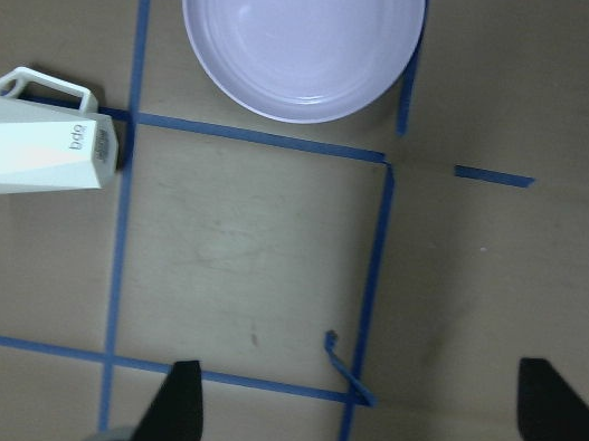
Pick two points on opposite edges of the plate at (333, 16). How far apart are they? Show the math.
Actual span ≈ 19.9 cm
Edge pixels: (184, 16), (423, 16)
Apparent span = 423 - 184 = 239 px
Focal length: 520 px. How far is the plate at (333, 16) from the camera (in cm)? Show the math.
Distance = focal length × actual span / apparent span = 520 × 19.9 / 239 = 43.3 cm
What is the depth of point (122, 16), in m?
0.457
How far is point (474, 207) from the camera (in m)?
0.479
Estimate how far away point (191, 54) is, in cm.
46.1
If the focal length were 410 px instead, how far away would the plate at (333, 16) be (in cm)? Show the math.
Distance = focal length × actual span / apparent span = 410 × 19.9 / 239 = 34.1 cm
